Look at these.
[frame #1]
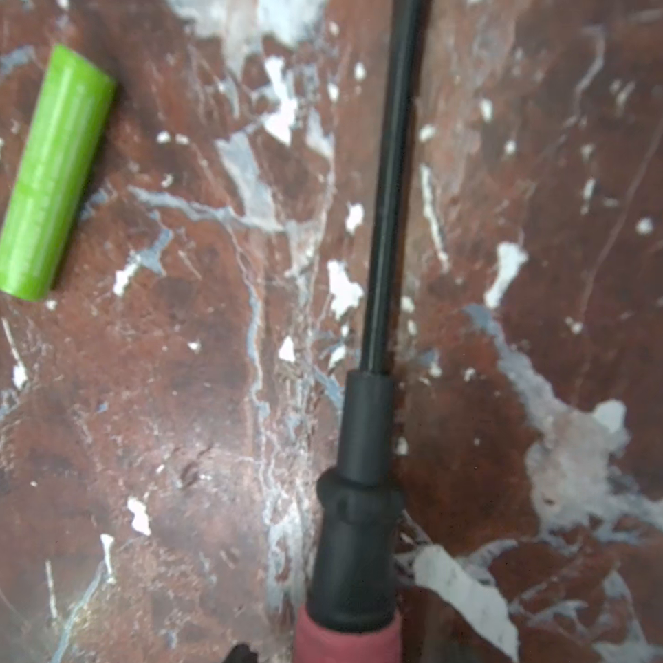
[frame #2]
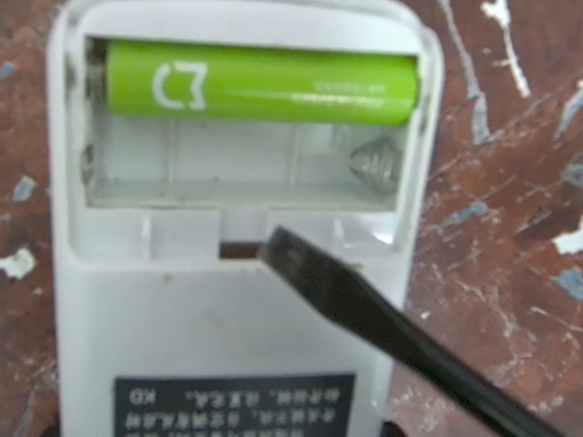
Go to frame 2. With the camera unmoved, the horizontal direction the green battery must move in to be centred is right.
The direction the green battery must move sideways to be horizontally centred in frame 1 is right.
